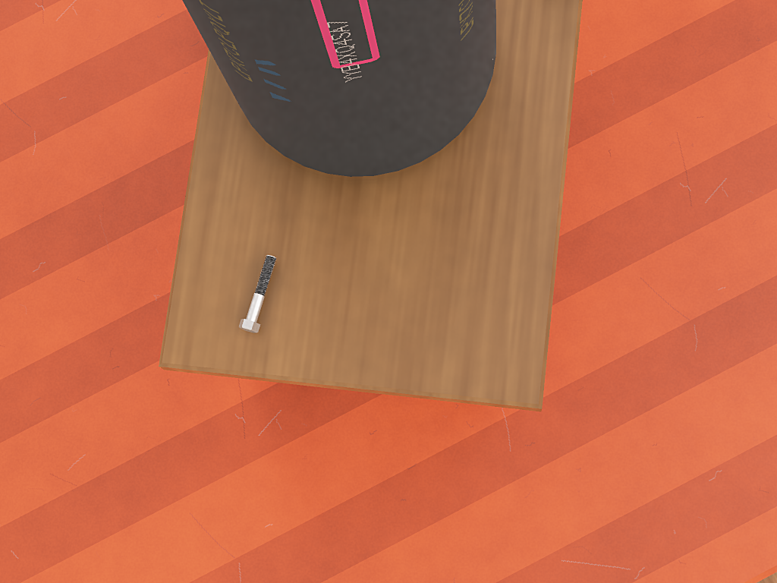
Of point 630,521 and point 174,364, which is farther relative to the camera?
point 630,521

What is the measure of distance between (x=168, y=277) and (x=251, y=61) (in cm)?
19.2

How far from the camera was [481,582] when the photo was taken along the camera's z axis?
0.440 metres

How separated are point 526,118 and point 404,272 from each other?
5.4 centimetres

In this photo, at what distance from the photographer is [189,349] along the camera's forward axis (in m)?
0.358

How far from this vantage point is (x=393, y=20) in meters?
0.268

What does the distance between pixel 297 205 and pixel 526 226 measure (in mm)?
61

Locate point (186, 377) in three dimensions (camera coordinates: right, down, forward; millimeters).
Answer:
(-69, 29, 462)

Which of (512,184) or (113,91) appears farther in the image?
(113,91)

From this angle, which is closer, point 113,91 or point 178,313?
point 178,313

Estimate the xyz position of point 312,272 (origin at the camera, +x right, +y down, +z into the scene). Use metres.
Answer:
(-0.020, -0.005, 0.360)

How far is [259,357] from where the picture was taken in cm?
35.6

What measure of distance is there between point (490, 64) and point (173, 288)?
10.2 centimetres

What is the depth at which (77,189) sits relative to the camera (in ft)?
1.574

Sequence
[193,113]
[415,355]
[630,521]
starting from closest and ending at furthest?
[415,355] → [630,521] → [193,113]

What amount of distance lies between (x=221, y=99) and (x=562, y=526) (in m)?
0.179

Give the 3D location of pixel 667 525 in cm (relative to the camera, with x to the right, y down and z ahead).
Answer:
(9.0, 7.6, 43.9)

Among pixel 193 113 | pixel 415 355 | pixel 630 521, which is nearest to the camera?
pixel 415 355

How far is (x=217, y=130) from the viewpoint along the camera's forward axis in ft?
1.217

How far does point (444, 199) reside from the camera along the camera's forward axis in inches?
14.23

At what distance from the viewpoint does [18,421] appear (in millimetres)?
464

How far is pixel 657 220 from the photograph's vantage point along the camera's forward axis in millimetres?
461

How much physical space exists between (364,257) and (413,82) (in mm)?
69
